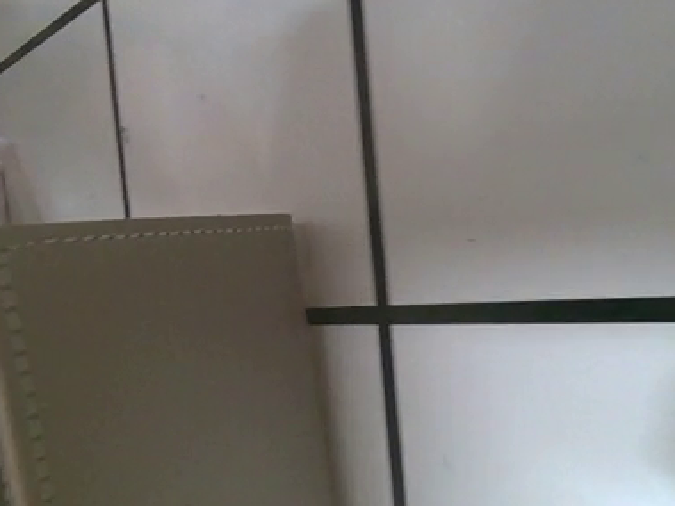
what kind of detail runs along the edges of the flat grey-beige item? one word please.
stitching
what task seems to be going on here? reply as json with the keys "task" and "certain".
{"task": "unclear, maybe approaching the flat grey-beige item on the tiles", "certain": false}
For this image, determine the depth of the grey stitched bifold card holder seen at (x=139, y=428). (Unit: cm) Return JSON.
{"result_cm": 11.6}
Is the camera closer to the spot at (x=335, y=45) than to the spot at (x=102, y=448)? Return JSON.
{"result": false}
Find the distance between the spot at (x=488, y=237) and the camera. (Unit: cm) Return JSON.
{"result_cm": 12.8}
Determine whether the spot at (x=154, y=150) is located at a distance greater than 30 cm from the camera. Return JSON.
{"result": false}
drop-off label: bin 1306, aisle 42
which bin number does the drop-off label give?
bin 1306
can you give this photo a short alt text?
stitched item on white tiles
